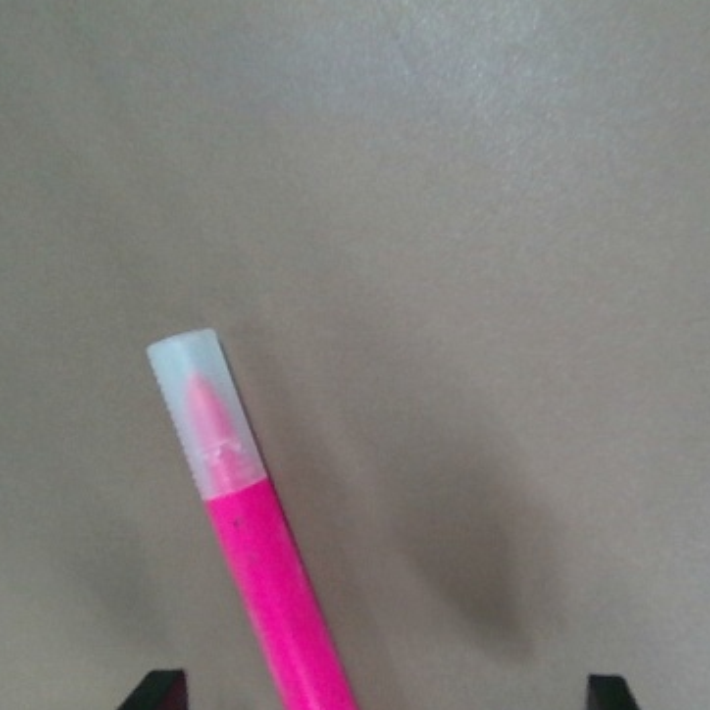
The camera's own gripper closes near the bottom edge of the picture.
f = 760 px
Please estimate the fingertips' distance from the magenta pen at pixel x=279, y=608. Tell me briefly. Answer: About 3.2 cm from the magenta pen at pixel x=279, y=608.
